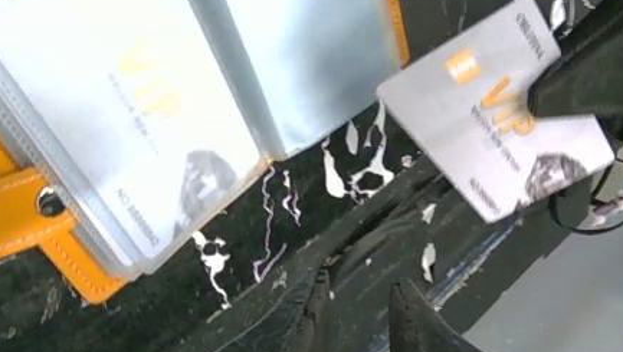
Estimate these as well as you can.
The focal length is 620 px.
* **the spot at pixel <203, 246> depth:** 23.7 centimetres
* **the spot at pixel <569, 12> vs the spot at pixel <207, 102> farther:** The spot at pixel <569, 12>
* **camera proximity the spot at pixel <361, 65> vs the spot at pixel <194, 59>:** The spot at pixel <194, 59>
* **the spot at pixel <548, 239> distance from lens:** 44.5 centimetres
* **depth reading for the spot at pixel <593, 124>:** 21.0 centimetres
